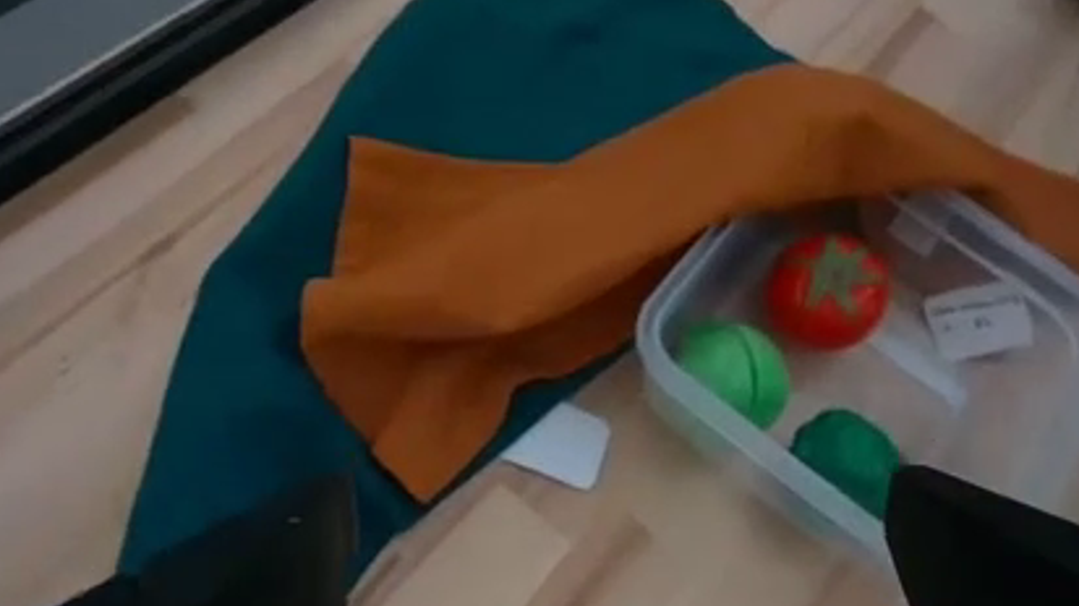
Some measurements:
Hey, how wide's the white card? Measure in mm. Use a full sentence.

From the image, the width of the white card is estimated at 36 mm.

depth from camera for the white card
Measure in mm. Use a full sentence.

Seen from the camera, the white card lies at a depth of 374 mm.

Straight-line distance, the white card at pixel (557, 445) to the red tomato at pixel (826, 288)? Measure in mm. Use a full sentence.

A string stretched from the white card to the red tomato would measure 138 mm.

